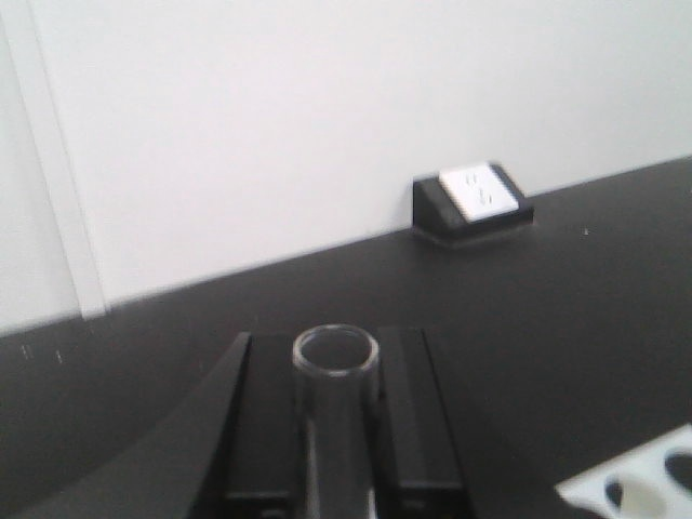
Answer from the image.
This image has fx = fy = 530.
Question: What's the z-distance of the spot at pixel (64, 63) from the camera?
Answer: ~0.509 meters

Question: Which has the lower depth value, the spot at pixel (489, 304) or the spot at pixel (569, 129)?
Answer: the spot at pixel (489, 304)

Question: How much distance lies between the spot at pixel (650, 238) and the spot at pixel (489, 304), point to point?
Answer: ~0.275 meters

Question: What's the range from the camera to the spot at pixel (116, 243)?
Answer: ~0.585 meters

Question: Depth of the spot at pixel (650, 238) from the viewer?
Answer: ~0.677 meters

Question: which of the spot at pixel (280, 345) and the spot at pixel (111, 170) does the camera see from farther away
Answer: the spot at pixel (111, 170)

